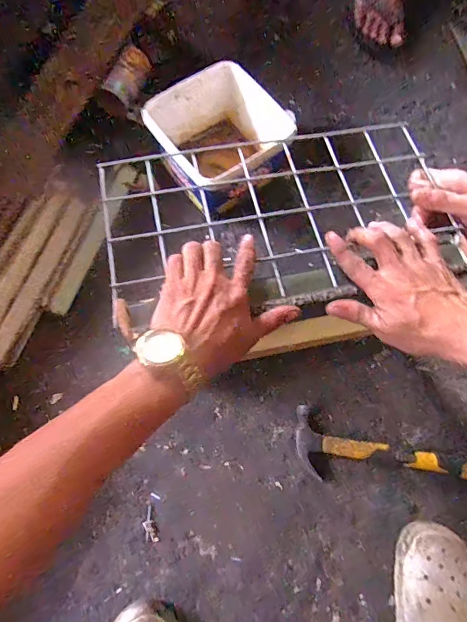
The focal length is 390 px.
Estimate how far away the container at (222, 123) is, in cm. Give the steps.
Endpoints: (187, 77), (263, 185)
Actual span: about 22.7 cm
Span in pixels = sqrt((263 - 187)^2 + (185 - 77)^2) = 132 px
Depth = focal length * actual span / span in pixels = 390 * 22.7 / 132 = 67.1 cm
